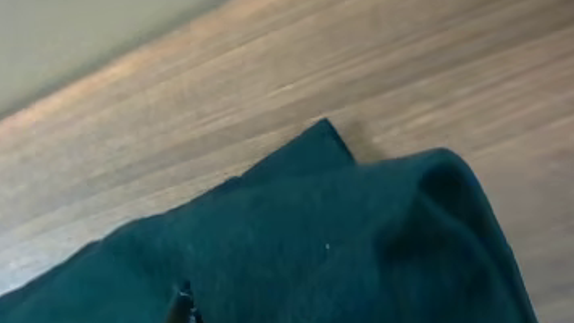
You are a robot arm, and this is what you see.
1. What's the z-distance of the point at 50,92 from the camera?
37.9 centimetres
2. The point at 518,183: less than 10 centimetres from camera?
no
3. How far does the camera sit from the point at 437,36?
29.6 centimetres
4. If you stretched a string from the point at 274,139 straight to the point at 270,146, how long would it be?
0.5 centimetres
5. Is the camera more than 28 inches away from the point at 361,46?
no
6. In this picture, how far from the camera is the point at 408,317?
23.3 centimetres
